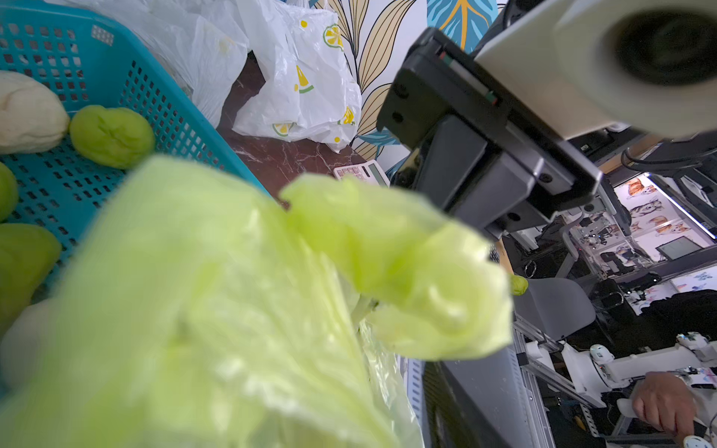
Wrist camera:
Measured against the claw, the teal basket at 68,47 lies left.
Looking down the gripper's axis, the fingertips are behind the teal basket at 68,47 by 274mm.
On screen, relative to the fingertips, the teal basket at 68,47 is higher.
